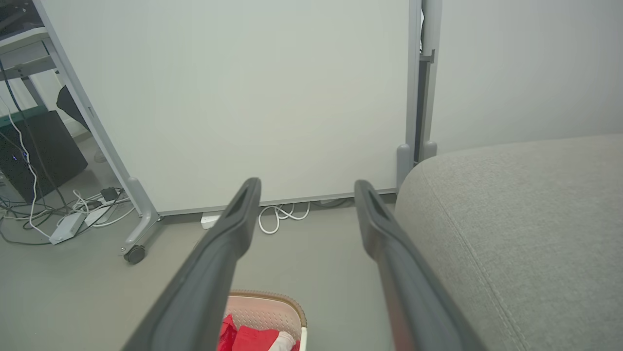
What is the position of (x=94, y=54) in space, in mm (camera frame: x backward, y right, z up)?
(-652, -616, 339)

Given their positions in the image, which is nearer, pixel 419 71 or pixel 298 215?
pixel 419 71

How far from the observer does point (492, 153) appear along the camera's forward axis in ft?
1.320

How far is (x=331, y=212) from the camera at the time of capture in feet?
2.921

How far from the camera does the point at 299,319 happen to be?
1.374 feet

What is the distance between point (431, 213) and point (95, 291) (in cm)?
100.5

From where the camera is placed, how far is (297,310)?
42.5cm

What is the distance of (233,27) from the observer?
606 mm

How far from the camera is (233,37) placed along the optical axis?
2.028 ft

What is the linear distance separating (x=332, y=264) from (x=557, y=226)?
0.534 metres

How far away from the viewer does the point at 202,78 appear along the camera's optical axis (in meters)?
0.673

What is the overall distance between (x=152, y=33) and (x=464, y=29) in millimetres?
812

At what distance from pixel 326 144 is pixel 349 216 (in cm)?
28.0

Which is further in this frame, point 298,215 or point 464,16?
point 298,215

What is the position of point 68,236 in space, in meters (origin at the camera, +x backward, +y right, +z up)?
(-1.014, -1.078, -0.281)

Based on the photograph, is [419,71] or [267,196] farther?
[267,196]

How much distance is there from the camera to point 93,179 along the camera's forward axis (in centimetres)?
155.5

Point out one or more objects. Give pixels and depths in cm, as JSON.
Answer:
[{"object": "basket", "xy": [272, 302], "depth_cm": 46.1}, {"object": "dark box", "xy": [44, 149], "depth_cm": 136.3}, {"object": "clothing", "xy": [253, 336], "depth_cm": 47.0}]
